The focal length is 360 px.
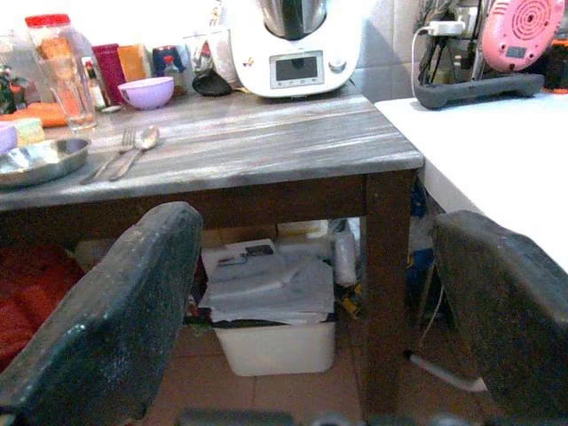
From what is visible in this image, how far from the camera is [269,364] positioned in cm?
98.1

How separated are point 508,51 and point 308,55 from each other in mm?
378

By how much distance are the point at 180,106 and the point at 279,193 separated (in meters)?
0.559

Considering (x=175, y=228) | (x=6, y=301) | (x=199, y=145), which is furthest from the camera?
(x=6, y=301)

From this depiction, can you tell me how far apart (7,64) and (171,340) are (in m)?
1.235

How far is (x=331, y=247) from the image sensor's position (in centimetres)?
103.1

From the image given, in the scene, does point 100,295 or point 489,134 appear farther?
point 489,134

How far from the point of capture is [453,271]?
92mm

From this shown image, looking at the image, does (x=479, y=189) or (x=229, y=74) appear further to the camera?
(x=229, y=74)

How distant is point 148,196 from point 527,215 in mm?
412

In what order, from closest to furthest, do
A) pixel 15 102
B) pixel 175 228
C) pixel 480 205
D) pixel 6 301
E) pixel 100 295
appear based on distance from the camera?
pixel 100 295 → pixel 175 228 → pixel 480 205 → pixel 6 301 → pixel 15 102

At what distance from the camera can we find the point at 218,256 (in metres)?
1.062

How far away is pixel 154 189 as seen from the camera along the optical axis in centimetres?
45.5

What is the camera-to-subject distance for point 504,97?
64.9 centimetres

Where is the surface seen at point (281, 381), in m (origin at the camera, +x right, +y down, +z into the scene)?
(-0.008, 0.471, 0.980)

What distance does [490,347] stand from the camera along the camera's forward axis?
0.250ft

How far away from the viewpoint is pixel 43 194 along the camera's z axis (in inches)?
18.40

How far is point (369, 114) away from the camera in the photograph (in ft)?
2.079

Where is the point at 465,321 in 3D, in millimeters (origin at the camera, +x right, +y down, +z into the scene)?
(43, 27, 86)

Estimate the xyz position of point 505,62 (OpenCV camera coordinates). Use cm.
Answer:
(40.7, -27.0, 66.1)

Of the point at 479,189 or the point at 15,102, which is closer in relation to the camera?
the point at 479,189

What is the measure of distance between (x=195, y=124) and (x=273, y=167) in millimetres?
318

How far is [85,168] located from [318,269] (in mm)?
623
